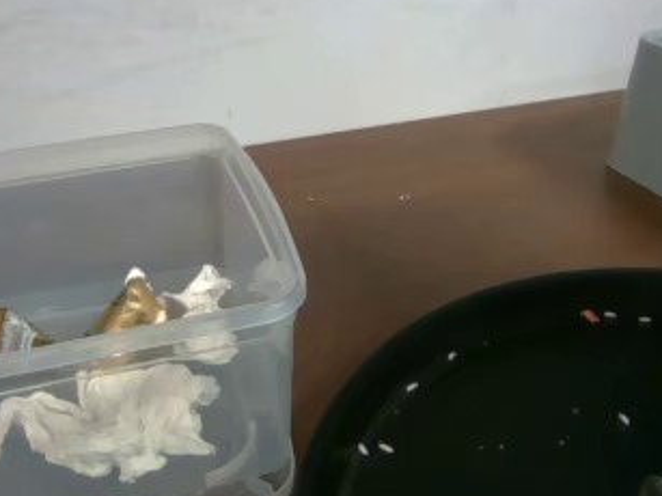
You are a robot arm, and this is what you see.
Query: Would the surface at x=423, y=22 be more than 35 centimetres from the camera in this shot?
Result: Yes.
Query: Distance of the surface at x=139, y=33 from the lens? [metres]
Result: 0.561
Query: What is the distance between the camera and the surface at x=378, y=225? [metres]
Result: 0.508
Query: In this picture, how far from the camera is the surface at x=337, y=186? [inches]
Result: 22.2
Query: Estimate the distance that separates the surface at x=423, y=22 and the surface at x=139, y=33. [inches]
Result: 9.8
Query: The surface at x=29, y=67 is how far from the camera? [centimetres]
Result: 54.7
